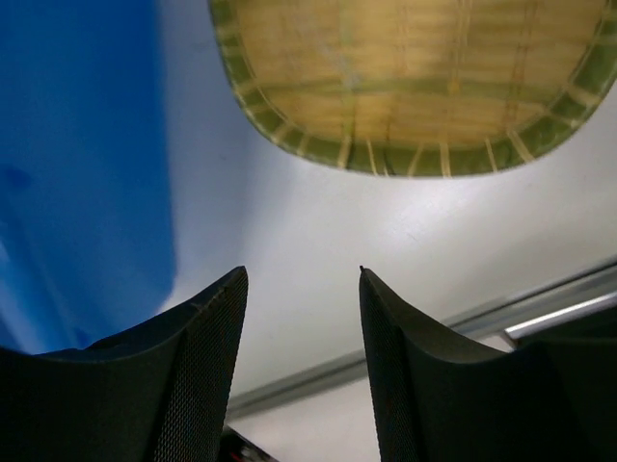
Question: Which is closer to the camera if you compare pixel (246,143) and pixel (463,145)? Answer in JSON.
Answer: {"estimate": "pixel (463,145)"}

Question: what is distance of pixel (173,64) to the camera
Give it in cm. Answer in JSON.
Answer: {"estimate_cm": 23.1}

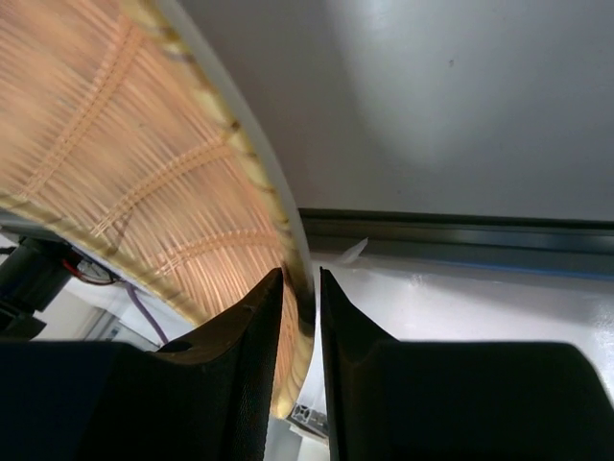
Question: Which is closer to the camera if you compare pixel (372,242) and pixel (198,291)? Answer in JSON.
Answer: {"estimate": "pixel (372,242)"}

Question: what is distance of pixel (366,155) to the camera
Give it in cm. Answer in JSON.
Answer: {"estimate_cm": 11.7}

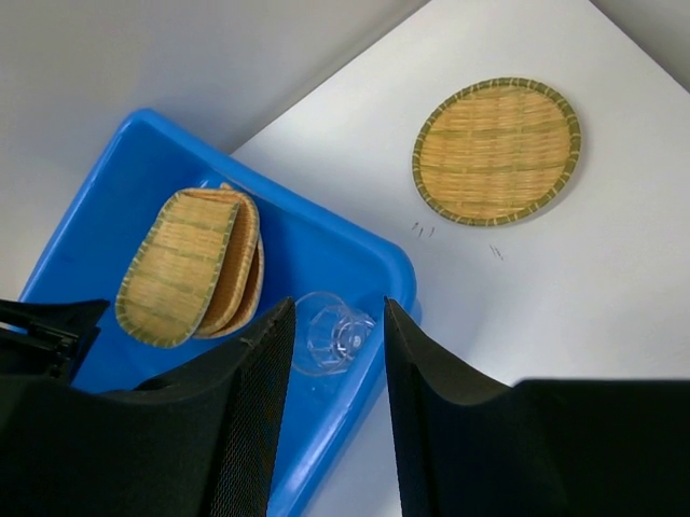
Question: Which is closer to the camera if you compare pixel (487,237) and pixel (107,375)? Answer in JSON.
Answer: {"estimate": "pixel (487,237)"}

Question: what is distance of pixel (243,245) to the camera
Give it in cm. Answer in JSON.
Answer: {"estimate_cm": 54.2}

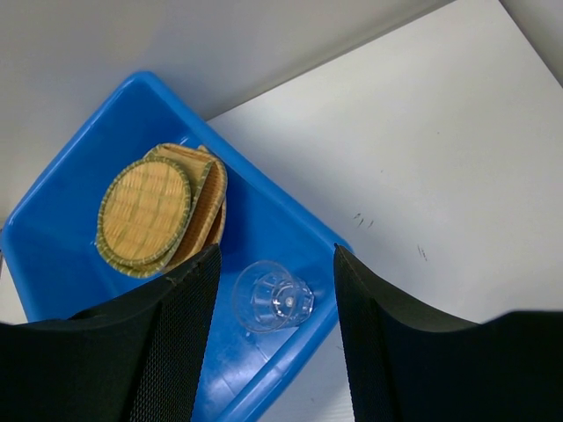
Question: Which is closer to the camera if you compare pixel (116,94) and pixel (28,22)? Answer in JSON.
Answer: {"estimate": "pixel (28,22)"}

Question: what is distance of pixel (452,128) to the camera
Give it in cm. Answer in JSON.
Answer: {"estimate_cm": 47.3}

